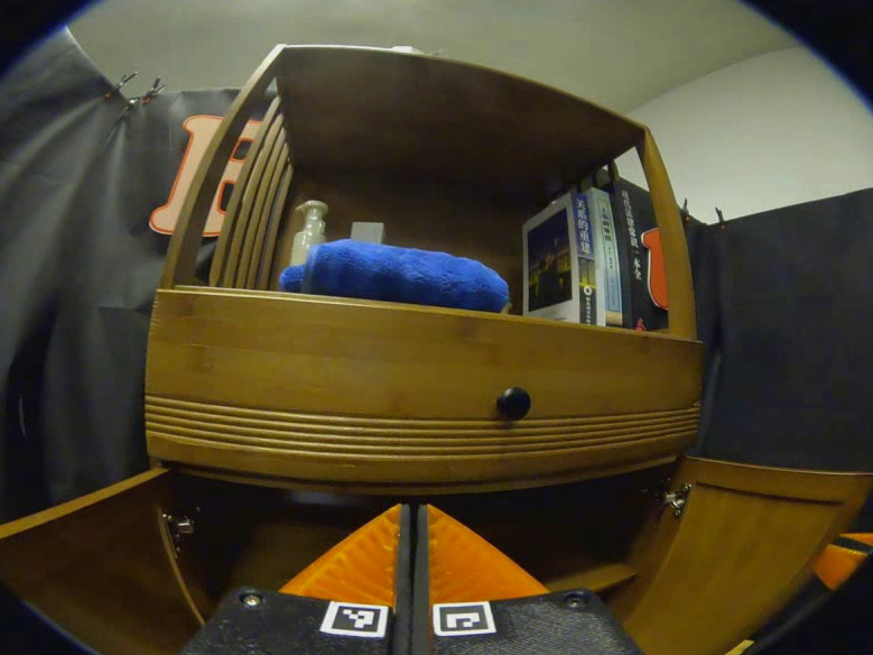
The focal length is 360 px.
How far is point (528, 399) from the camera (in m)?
0.25
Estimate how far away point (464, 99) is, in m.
0.40
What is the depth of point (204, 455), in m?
0.21
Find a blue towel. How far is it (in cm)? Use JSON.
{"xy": [361, 270], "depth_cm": 27.5}
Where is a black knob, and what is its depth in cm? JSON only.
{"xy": [511, 402], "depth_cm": 24.5}
